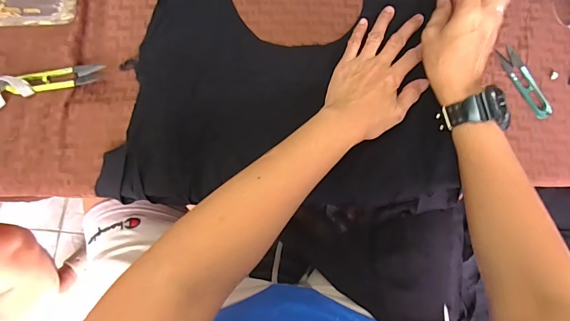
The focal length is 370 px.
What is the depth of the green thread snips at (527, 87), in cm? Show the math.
Edges: (497, 49), (545, 119)
Real span ≈ 10.6 cm
Span in the image = sqrt((545 - 497)^2 + (119 - 49)^2) = 85 px
Depth = focal length * real span / span in the image = 370 * 10.6 / 85 = 46.1 cm
